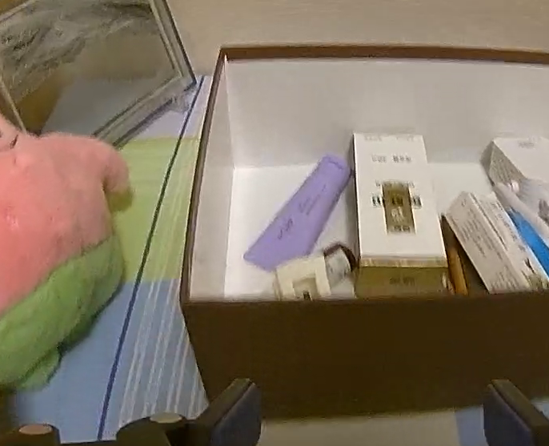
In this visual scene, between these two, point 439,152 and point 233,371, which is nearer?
point 233,371

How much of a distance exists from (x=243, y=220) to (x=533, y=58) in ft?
0.87

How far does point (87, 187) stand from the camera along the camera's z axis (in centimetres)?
35.9

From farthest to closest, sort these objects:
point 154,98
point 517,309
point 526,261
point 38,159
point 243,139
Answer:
point 154,98
point 243,139
point 526,261
point 38,159
point 517,309

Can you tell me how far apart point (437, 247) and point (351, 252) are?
0.192 feet

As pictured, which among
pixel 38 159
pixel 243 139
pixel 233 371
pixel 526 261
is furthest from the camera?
pixel 243 139

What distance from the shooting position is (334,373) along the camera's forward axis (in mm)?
300

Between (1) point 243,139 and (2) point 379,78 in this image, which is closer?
(2) point 379,78

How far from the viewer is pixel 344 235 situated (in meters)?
0.44

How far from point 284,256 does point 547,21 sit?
41.0cm

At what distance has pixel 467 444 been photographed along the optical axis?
0.32 m

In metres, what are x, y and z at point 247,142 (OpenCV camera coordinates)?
(-0.023, -0.067, 0.495)

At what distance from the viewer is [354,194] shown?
1.537 ft

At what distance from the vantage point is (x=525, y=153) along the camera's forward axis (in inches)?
17.82

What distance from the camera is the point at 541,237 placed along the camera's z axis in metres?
0.42

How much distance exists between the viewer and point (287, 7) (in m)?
0.58

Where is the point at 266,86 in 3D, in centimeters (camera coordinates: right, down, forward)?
(-0.8, -10.6, 45.6)

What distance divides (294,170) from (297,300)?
0.853 ft

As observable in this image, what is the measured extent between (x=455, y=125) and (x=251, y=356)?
0.951ft

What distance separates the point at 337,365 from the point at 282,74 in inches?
9.55

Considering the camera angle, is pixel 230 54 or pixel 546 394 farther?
pixel 230 54

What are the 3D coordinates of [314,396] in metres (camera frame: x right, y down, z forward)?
(0.020, 0.095, 0.318)

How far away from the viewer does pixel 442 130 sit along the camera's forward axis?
1.579 feet
